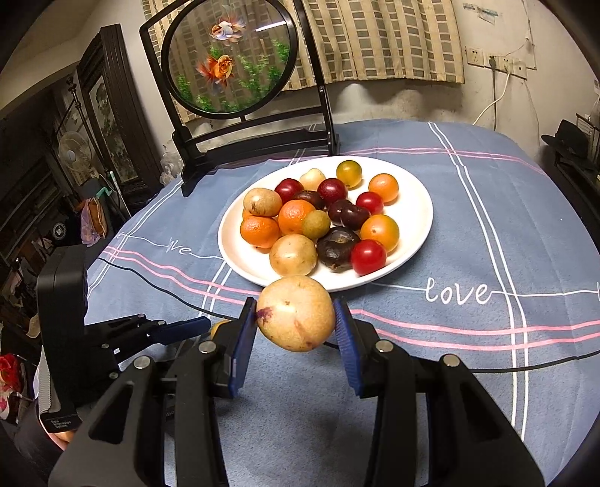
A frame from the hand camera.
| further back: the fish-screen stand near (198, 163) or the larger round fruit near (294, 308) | fish-screen stand |
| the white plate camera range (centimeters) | 24 |
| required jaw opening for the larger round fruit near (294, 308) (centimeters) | 4 |
